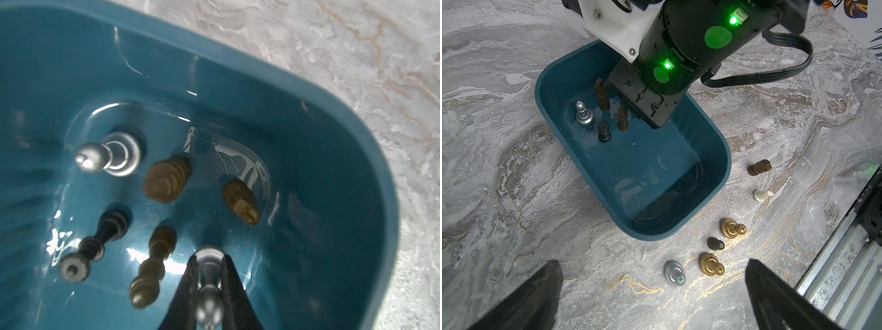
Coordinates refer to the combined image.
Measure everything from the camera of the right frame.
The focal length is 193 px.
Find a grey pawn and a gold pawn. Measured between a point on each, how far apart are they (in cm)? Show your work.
Grey pawn: at (674, 272), depth ≈ 23.5 cm
Gold pawn: at (711, 264), depth ≈ 24.7 cm
Offset across the image ≈ 4.9 cm
Depth offset = 24.7 - 23.5 = 1.2 cm
Total distance = √(offset across the image² + depth offset²) = √(4.9² + 1.2²) = 5.0 cm
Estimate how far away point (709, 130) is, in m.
0.25
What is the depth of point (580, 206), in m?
0.26
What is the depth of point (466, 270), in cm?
22.3
